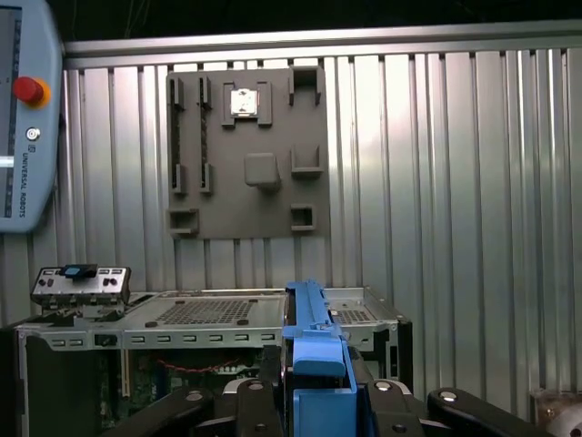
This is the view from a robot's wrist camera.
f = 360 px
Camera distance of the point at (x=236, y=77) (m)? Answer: Around 0.463 m
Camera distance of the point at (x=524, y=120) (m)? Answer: Around 0.474 m
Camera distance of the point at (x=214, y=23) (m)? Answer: Around 1.316 m
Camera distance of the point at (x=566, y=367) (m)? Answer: Around 0.474 m
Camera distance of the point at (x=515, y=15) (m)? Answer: Around 1.307 m
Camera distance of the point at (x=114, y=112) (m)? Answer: Around 0.476 m
